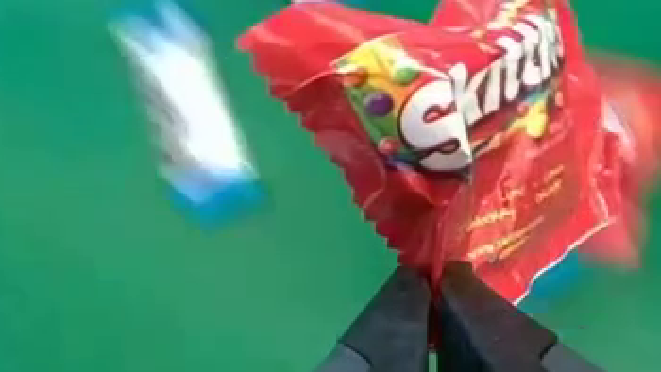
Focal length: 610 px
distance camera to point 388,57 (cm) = 10.4
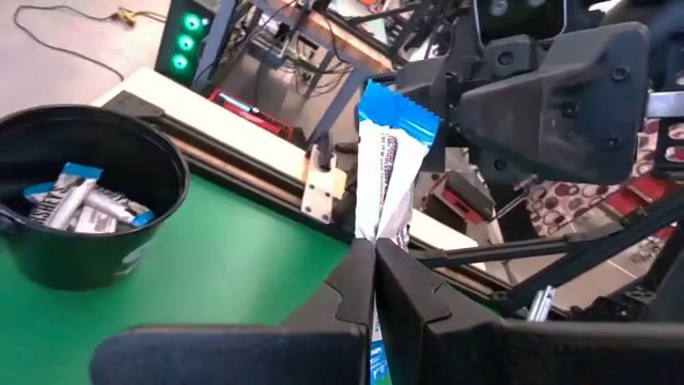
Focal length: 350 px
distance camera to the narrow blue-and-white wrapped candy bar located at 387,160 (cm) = 11.4
